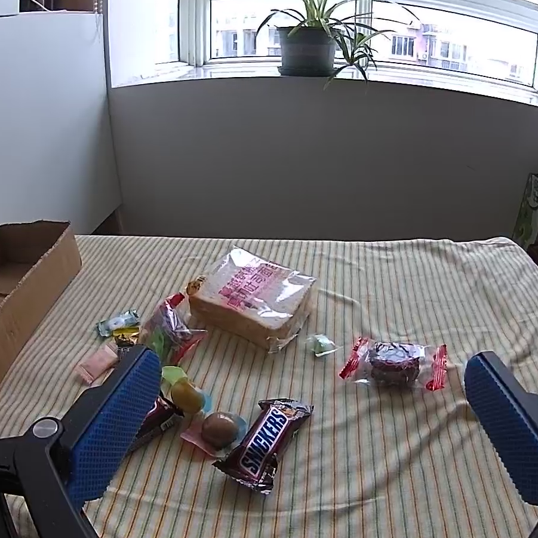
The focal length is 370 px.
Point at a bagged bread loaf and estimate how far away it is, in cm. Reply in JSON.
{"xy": [251, 301], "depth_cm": 32.9}
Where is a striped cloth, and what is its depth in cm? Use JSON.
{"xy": [397, 496], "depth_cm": 19.8}
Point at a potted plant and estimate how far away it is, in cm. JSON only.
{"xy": [309, 42], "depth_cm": 71.9}
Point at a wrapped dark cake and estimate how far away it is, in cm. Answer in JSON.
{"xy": [395, 361], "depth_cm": 27.8}
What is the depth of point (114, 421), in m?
0.074
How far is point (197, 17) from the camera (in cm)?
126.2
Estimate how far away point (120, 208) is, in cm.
90.4
